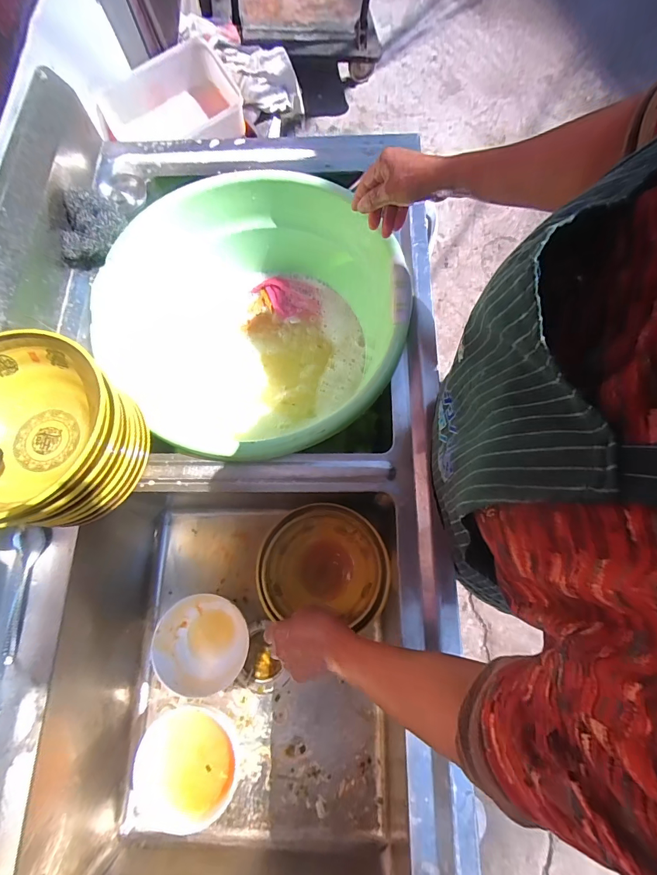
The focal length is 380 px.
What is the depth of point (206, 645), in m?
0.606
